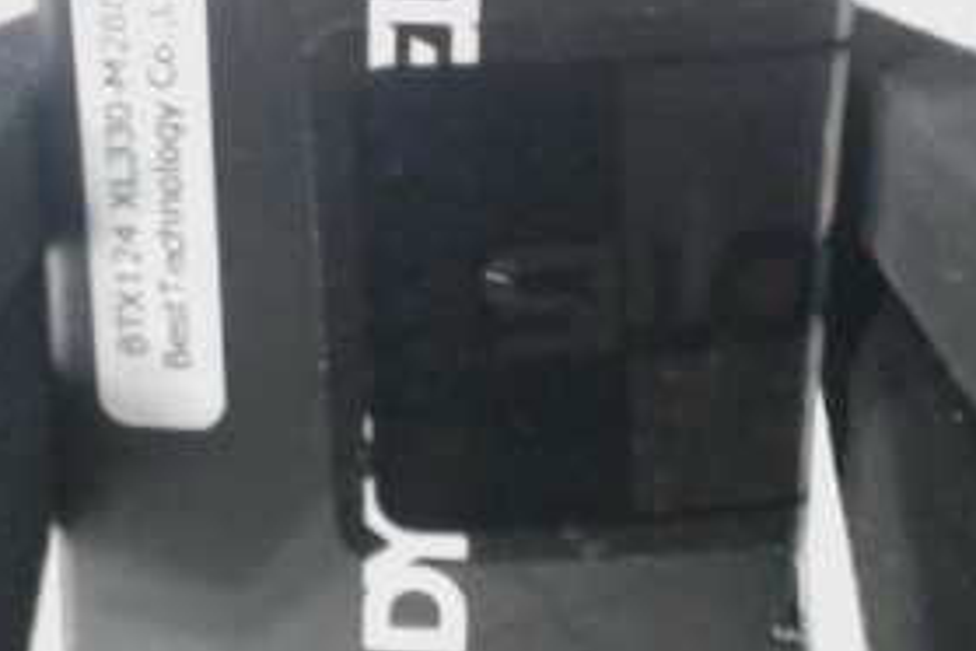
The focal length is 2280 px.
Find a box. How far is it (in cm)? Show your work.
Location: (449, 29)
Edge pixels: (57, 199), (827, 199)
Size in pixels = 827 - 57 = 770 px
Real size ~ 4.5 cm
Distance = focal length * real size / size in pixels = 2280 * 4.5 / 770 = 13.3 cm
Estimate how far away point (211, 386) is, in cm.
13.9
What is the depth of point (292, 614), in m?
0.14
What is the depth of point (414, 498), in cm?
13.8
